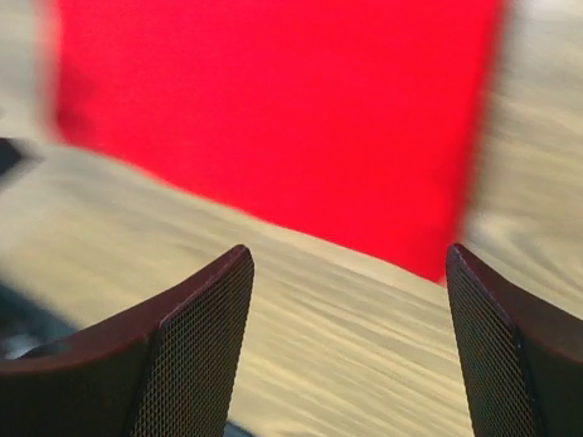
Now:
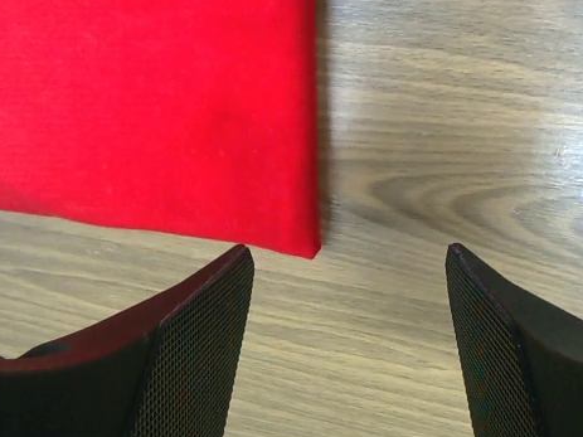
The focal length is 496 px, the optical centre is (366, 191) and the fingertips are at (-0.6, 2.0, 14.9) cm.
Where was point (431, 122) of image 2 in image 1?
[578, 185]
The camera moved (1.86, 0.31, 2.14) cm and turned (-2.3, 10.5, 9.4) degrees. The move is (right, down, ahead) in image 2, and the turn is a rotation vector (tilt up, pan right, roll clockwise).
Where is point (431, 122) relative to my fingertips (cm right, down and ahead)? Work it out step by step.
Same point in image 1: (578, 185)
Lens distortion: small
Without the rotation = (578, 185) rotated by (2.3, -10.5, -9.4) degrees = (473, 141)
Disparity in x = 473 − 431 = 42 px
Pixels from centre = 473 − 366 = 107 px
Depth = (focal length × move right − pixels from centre × move ahead) ÷ disparity = (496 × 1.86 − 107 × 2.14) ÷ 42 = (922.56 − 228.98) ÷ 42 = 693.58 ÷ 42 = 16.5 cm
Right of the camera = (x − centre x) × depth ÷ focal length = (431 − 366) × 16.5 ÷ 496 = 2.2 cm
Down from the camera = (y − centre y) × depth ÷ focal length = (122 − 191) × 16.5 ÷ 496 = -2.3 cm
Offset = (right, down, depth) − fingertips = (2.2, -2.3, 16.5) − (-0.6, 2.0, 14.9) = (2.8, -4.3, 1.6) cm
Between the fingers? no
